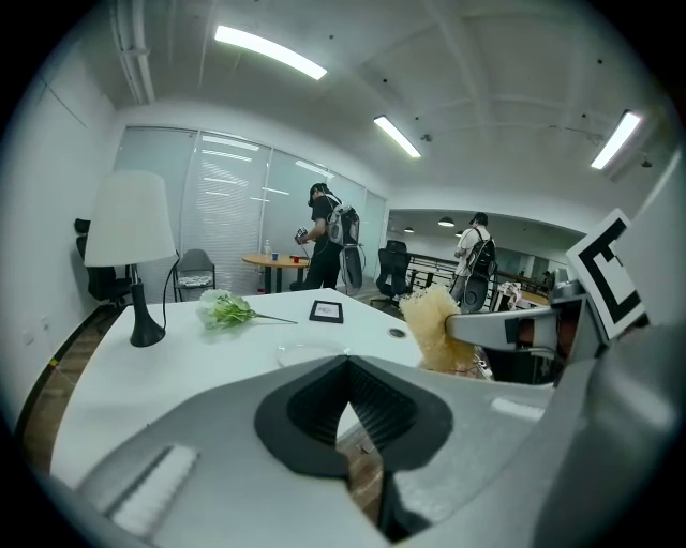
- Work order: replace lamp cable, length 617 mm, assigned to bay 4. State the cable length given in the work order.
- 617 mm
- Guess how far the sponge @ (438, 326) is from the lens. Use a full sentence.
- Along the camera's viewing axis, the sponge @ (438, 326) is 0.5 feet out.
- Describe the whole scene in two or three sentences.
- A white table holds a lamp with a white shade, a bunch of pale flowers with green leaves, a small dark-framed item and a clear or white plate, with a yellowish spongy object at the right. Behind it, two people wearing caps and backpacks stand in a room with glass partitions, office chairs and a round wooden table. Long bright lights hang on the ceiling, and the gripper's dark jaws fill the foreground.
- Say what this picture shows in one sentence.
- A wide-angle view past a gripper's jaws shows a white table with a lamp, flowers and a few other items in an office-like room where two people are standing.
